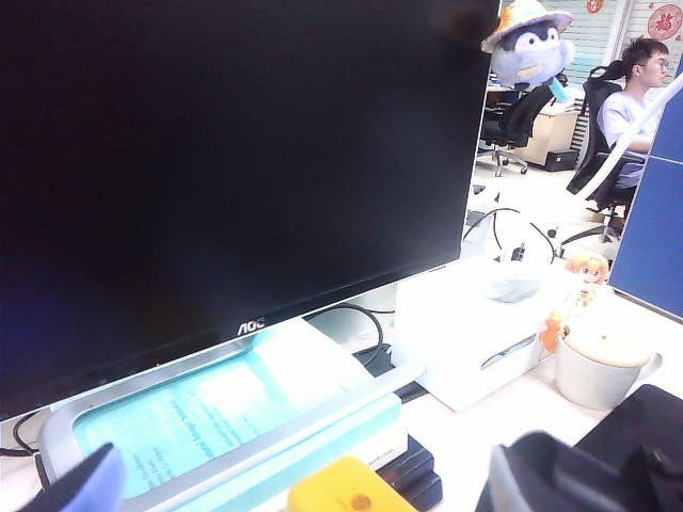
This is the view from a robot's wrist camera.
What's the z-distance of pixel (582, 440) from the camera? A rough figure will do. 0.54 m
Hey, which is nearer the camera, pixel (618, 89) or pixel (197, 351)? pixel (197, 351)
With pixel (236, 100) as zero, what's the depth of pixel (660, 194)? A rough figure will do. 1.81 m
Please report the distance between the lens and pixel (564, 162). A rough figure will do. 4.27 m
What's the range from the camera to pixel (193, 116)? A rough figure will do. 0.30 m
